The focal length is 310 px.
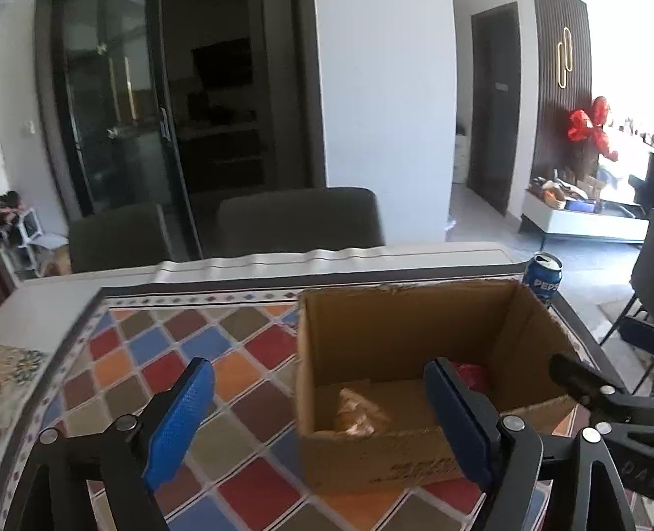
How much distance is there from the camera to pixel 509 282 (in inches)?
10.67

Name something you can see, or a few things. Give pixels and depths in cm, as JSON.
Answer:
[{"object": "open cardboard box", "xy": [402, 319], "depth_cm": 29.0}, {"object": "colourful checked tablecloth", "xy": [234, 419], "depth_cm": 31.6}, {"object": "tan snack packet", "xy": [357, 412], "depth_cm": 28.0}]

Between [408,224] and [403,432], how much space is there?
1.375 m

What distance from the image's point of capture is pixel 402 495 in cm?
23.1

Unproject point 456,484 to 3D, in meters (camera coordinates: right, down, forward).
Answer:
(0.135, 0.221, 0.231)

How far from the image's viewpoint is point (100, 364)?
1.230 feet

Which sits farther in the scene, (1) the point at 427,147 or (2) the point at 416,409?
(1) the point at 427,147

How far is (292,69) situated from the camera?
3.784 feet

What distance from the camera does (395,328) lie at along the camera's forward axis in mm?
297

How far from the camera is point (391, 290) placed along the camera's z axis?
274 mm

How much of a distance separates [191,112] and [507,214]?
11.195 ft

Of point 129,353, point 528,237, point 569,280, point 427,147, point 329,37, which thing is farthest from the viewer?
point 528,237

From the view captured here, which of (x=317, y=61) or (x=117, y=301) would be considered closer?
(x=117, y=301)

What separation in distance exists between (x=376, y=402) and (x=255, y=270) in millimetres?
362

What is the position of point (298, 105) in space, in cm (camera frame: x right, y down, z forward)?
(-12.6, -73.0, 124.8)

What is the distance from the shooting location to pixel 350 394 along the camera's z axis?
299 mm

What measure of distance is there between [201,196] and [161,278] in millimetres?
2767

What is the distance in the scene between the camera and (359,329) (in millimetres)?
296
